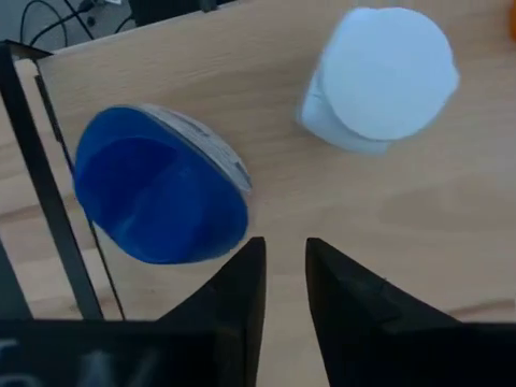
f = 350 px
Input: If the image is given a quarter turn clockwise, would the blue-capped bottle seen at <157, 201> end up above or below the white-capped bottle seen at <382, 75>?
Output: above
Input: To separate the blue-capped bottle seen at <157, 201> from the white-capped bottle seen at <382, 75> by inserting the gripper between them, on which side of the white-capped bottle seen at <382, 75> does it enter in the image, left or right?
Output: left
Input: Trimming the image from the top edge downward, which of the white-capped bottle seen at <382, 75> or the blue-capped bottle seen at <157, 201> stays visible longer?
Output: the blue-capped bottle
